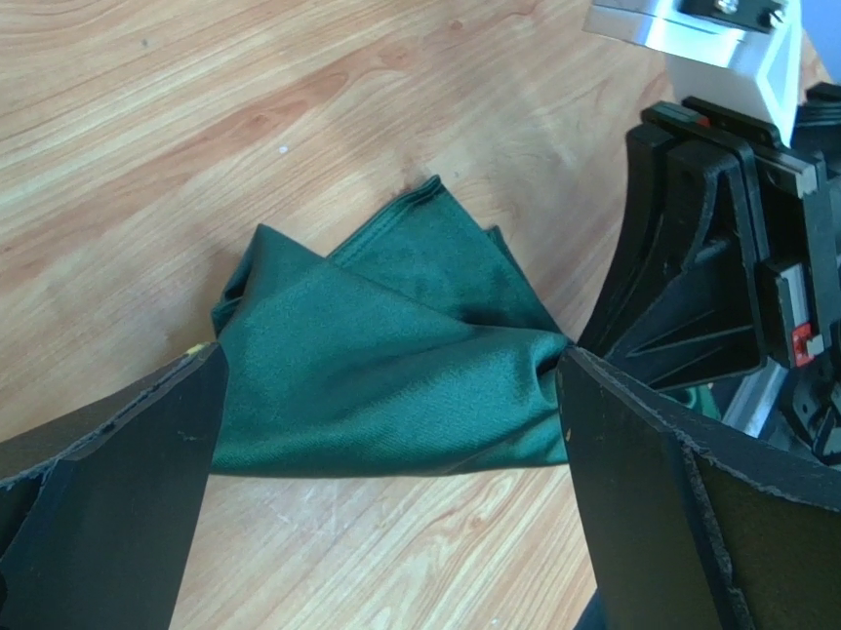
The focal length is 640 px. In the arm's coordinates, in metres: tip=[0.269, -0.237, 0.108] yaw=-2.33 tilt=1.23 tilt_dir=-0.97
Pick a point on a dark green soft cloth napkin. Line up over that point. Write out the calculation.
Dark green soft cloth napkin: pixel (395, 340)
Spot straight below the gripper: (271, 400)
Offset right in the image ≈ 0.048 m
Offset up in the image ≈ 0.026 m
Image right, in the arm's axes = (cos(yaw), sin(yaw)) = (cos(-2.33), sin(-2.33)) = (-0.688, -0.725)
Image up, in the arm's axes = (-sin(yaw), cos(yaw)) = (0.725, -0.688)
Move = offset right · image right + offset up · image up = 0.048 · (-0.688, -0.725) + 0.026 · (0.725, -0.688) = (-0.014, -0.053) m
Goal = tip + move = (0.269, -0.237) + (-0.014, -0.053) = (0.255, -0.290) m
Distance to move = √((-0.014)² + (-0.053)²) = 0.055 m
Already lined up (within 0.02 m)? 0.055 ≥ 0.02, so no
